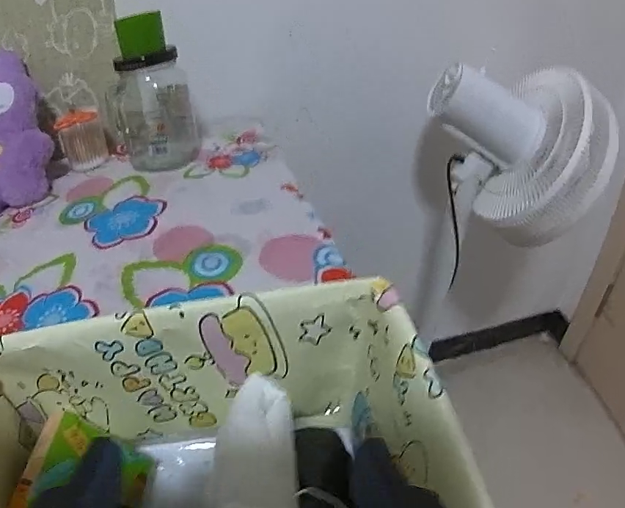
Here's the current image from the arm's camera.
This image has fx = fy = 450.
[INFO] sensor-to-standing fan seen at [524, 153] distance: 580 millimeters.
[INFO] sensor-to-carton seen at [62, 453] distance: 156 millimeters.
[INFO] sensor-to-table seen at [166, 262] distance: 360 millimeters.
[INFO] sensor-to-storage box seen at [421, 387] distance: 147 millimeters.
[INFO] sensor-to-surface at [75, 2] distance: 474 millimeters.
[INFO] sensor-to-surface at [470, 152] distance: 624 millimeters.
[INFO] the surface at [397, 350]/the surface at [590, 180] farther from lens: The surface at [590, 180].
